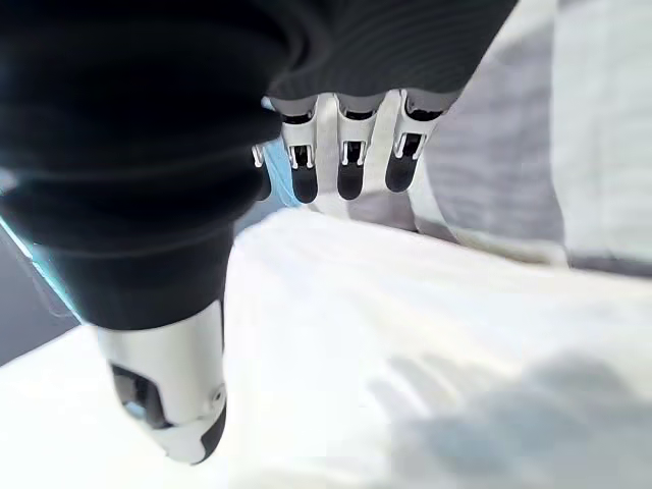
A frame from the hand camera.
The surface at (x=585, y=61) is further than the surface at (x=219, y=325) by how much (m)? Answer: around 0.184 meters
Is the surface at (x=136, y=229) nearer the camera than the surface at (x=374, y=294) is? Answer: yes
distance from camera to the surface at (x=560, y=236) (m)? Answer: around 0.348 meters
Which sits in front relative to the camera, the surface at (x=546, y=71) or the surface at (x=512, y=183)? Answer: the surface at (x=546, y=71)
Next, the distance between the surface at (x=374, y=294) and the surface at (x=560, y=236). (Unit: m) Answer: around 0.211 meters
